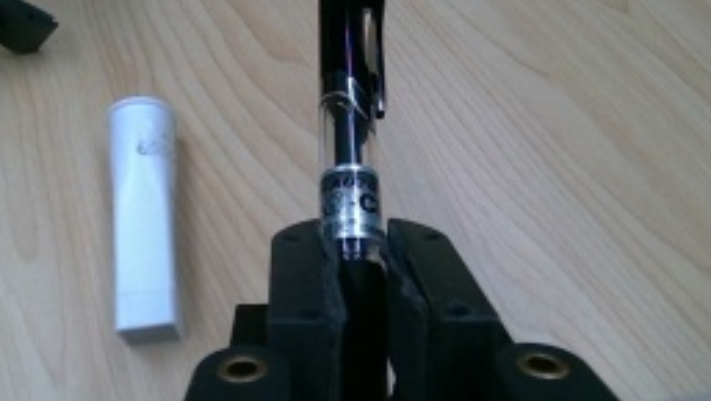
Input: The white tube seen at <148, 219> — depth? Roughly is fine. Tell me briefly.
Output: 0.20 meters from the camera.
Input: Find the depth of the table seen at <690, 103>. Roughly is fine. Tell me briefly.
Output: Somewhere near 0.26 meters.
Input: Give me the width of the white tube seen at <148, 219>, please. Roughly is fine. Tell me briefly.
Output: Close to 0.02 meters.
